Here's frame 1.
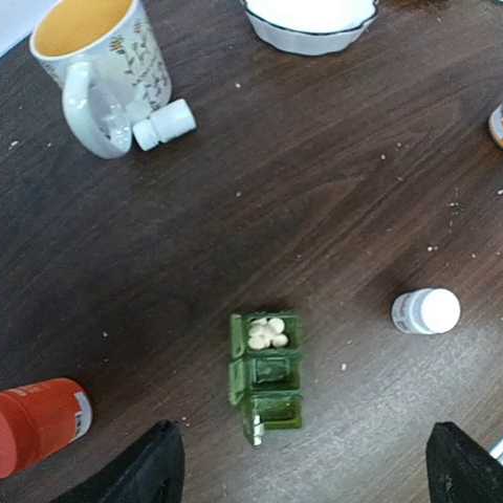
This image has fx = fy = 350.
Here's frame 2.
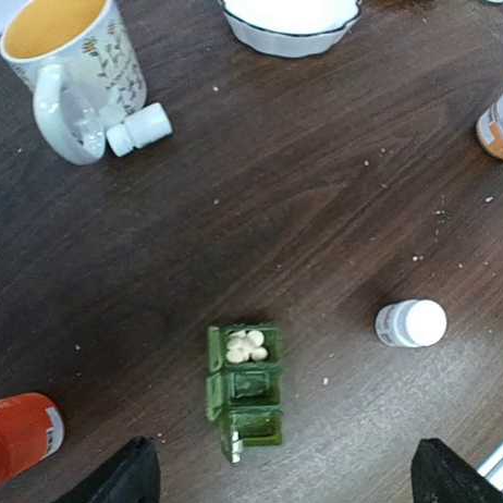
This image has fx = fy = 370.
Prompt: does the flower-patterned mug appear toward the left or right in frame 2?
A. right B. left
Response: B

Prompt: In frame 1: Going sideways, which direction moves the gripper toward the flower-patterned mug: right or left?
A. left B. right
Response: A

